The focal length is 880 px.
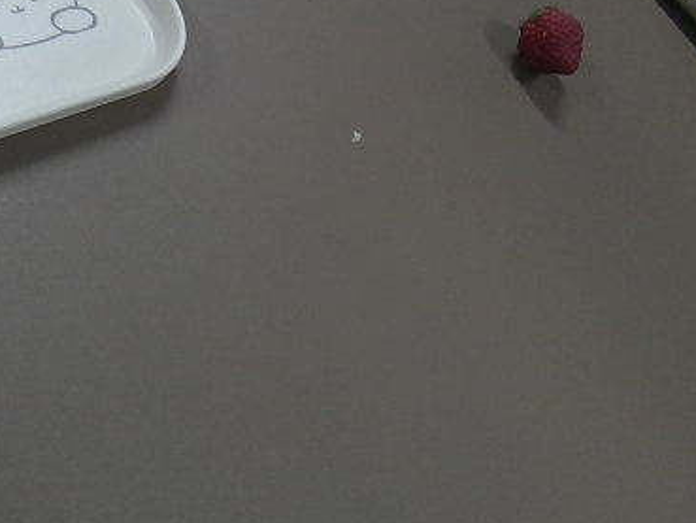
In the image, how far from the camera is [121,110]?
0.323 meters

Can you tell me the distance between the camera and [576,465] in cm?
35.1

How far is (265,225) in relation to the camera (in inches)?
13.04

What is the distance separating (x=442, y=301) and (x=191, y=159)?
115 millimetres

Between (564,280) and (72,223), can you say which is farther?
(564,280)

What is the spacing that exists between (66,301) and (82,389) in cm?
3.0

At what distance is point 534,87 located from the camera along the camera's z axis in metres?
0.455

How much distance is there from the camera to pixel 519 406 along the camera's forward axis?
351mm

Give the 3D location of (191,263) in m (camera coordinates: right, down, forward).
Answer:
(-0.055, 0.001, 0.308)

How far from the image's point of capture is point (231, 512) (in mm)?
273

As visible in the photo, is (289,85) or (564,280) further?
(564,280)

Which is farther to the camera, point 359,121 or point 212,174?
point 359,121

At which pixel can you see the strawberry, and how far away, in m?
(553, 40), 0.437 m

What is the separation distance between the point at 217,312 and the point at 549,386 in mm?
144

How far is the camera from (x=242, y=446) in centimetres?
28.5

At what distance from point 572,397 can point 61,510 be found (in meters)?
0.212

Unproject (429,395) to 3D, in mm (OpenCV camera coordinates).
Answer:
(30, 50, 332)

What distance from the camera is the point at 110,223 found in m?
0.299
